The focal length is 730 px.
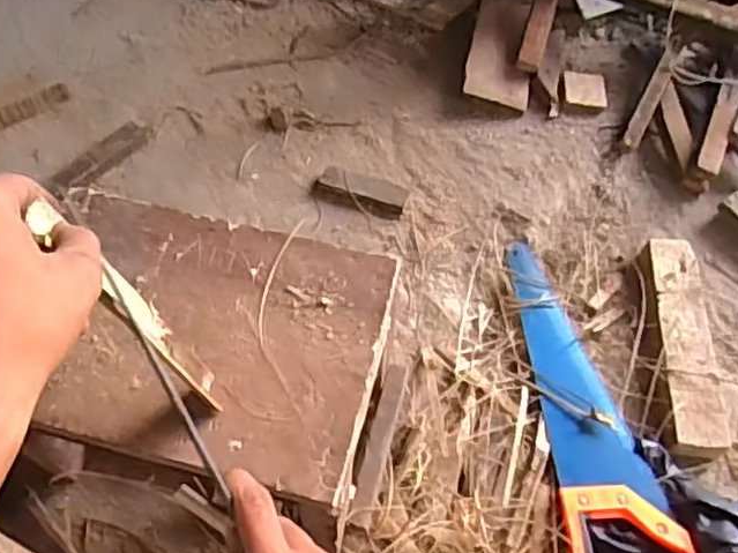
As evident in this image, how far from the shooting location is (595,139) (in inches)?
39.55

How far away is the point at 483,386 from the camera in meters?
0.822

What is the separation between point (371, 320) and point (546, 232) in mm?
412

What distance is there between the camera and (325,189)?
93.3cm

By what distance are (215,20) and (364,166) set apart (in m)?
0.376

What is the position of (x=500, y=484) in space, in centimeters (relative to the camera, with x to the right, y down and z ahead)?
(13.6, 21.5, 76.4)

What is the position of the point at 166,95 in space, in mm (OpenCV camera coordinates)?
(-294, -264, 1039)

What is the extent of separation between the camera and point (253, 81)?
3.437 ft

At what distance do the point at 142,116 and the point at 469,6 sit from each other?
1.651 ft

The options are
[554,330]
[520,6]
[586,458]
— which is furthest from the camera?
[520,6]

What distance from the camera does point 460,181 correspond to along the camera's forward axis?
0.958 meters

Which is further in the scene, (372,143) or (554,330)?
(372,143)

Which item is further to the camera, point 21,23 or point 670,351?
point 21,23

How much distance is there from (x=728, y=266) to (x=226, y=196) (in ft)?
2.092

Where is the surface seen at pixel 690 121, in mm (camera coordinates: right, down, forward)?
(422, -204, 988)

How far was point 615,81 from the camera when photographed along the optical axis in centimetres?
104.4

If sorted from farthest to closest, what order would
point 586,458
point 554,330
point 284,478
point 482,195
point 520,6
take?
point 520,6
point 482,195
point 554,330
point 586,458
point 284,478

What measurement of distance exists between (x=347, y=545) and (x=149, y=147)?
58.9 centimetres

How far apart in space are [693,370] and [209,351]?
1.777 ft

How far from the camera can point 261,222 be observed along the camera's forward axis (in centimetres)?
91.9

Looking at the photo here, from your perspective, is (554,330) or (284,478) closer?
(284,478)

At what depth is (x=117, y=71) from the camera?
1073mm

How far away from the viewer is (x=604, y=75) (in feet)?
3.456
